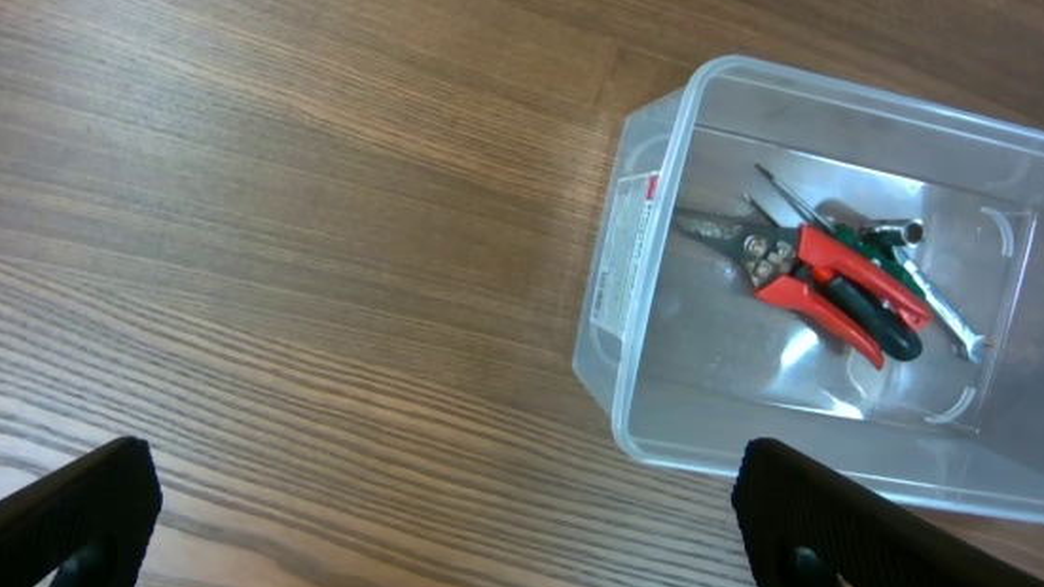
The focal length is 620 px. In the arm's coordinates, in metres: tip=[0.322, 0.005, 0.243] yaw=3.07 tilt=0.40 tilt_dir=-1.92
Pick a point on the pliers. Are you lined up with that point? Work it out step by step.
Pliers: at (785, 256)
Spot straight below the gripper: (399, 278)
Error right in the image ≈ 0.226 m
Error up in the image ≈ 0.015 m
Image right, in the arm's axes = (cos(yaw), sin(yaw)) = (cos(3.07), sin(3.07)) = (-0.997, 0.072)
Image up, in the arm's axes = (-sin(yaw), cos(yaw)) = (-0.072, -0.997)
Move = error right * image right + error up * image up = 0.226 * (-0.997, 0.072) + 0.015 * (-0.072, -0.997) = (-0.226, 0.001) m
Target = tip + move = (0.322, 0.005) + (-0.226, 0.001) = (0.096, 0.006) m
Distance to move = sqrt((-0.226)^2 + 0.001^2) = 0.226 m
Lined up (within 0.02 m)? 0.226 >= 0.02, so no
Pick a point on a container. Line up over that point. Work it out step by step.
Container: at (709, 372)
Spot straight below the gripper: (399, 278)
Error right in the image ≈ 0.192 m
Error up in the image ≈ -0.058 m
Image right, in the arm's axes = (cos(yaw), sin(yaw)) = (cos(3.07), sin(3.07)) = (-0.997, 0.072)
Image up, in the arm's axes = (-sin(yaw), cos(yaw)) = (-0.072, -0.997)
Move = error right * image right + error up * image up = 0.192 * (-0.997, 0.072) + (-0.058) * (-0.072, -0.997) = (-0.187, 0.072) m
Target = tip + move = (0.322, 0.005) + (-0.187, 0.072) = (0.135, 0.077) m
Distance to move = sqrt((-0.187)^2 + 0.072^2) = 0.200 m
Lined up to begin with (within 0.02 m)? 0.200 >= 0.02, so no
